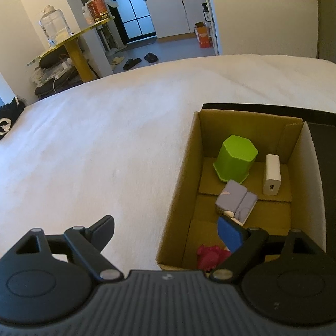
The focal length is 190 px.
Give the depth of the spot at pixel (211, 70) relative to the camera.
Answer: 52.9 cm
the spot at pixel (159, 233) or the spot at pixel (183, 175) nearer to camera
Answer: the spot at pixel (183, 175)
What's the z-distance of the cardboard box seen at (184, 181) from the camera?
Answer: 20.0 cm
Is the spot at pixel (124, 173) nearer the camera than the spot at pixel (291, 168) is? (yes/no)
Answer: no
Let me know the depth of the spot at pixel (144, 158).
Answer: 36.0 cm
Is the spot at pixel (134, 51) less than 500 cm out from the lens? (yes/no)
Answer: yes
